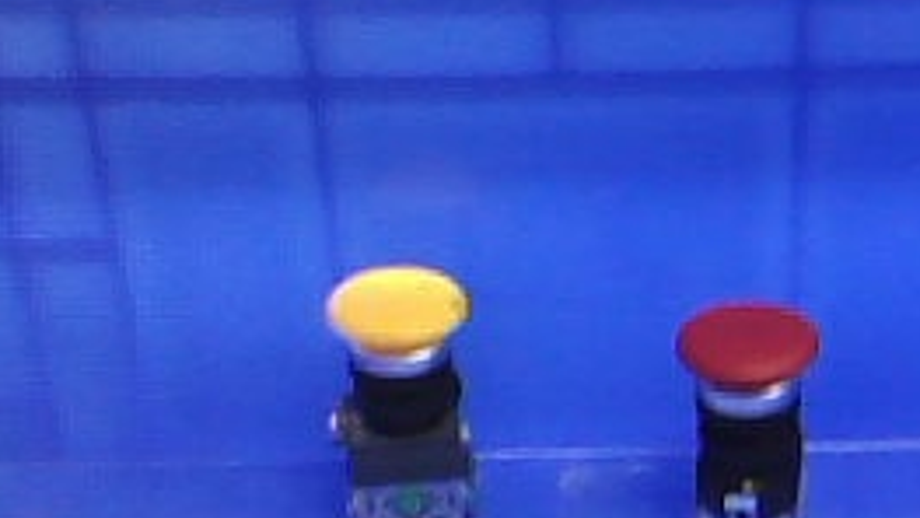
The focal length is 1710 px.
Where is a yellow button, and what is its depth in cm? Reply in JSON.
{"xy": [393, 309], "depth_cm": 45.5}
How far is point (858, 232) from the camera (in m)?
0.489
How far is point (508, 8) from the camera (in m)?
0.456
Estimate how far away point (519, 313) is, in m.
0.499
